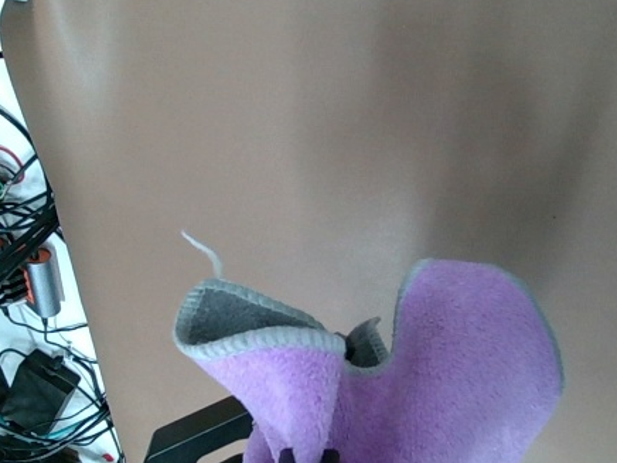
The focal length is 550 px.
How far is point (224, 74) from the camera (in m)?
0.425
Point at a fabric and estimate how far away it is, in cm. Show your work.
Location: (433, 421)
Endpoints: (250, 410), (560, 384)
Apparent size = √((560 − 250)² + (410 − 384)²) = 311 px
Real size ≈ 9.7 cm
Depth = focal length × real size / apparent size = 550 × 9.7 / 311 = 17.2 cm
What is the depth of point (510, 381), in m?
0.173
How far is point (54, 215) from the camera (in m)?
0.610
